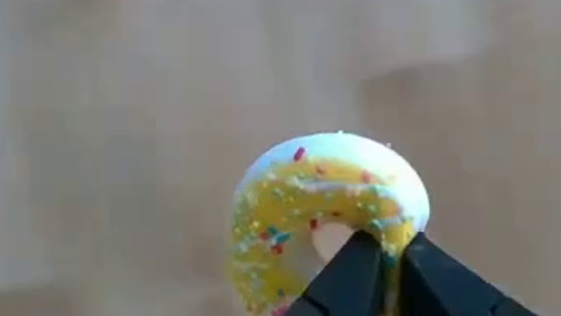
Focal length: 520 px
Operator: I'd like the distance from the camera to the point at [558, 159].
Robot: About 156mm
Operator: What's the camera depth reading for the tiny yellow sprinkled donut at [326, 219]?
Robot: About 106mm
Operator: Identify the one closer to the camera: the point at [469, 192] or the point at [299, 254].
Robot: The point at [299, 254]
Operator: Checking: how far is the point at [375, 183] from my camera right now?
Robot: About 102mm
